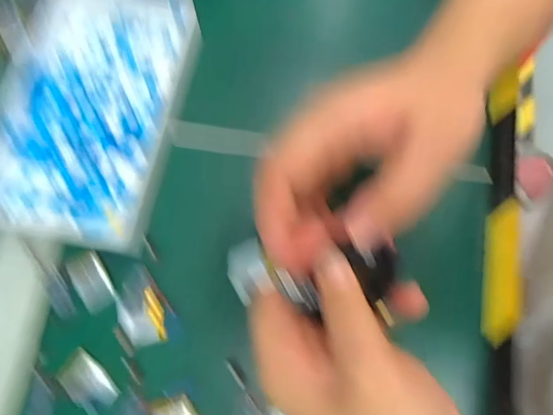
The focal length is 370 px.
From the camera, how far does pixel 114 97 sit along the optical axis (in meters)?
0.272

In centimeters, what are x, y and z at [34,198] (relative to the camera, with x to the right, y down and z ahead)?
(-16.0, -0.6, 24.7)

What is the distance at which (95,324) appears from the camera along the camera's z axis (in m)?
0.230

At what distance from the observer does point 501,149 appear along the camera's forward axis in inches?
10.63

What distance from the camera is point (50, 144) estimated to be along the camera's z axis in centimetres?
25.7

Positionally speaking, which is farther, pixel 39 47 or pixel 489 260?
pixel 39 47

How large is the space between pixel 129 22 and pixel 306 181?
0.701ft

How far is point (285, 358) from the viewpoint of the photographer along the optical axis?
0.518 feet

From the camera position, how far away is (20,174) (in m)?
0.249

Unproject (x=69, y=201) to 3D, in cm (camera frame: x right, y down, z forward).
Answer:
(-13.7, -0.4, 24.7)

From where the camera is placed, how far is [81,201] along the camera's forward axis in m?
0.248

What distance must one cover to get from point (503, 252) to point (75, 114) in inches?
11.99

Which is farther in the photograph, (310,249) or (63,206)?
(63,206)

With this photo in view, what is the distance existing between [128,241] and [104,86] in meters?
0.120

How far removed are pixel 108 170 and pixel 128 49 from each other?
0.096 metres

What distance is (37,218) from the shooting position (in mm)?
242

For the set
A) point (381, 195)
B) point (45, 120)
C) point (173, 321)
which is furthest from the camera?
point (45, 120)

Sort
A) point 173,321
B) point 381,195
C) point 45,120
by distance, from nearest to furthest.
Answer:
point 381,195 < point 173,321 < point 45,120

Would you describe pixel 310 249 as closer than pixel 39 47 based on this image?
Yes

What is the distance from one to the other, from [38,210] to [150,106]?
10.2 centimetres

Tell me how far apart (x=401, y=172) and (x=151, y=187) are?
162 millimetres

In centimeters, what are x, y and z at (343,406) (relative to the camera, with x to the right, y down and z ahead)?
(2.6, 7.8, 14.3)

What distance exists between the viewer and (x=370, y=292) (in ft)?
0.603
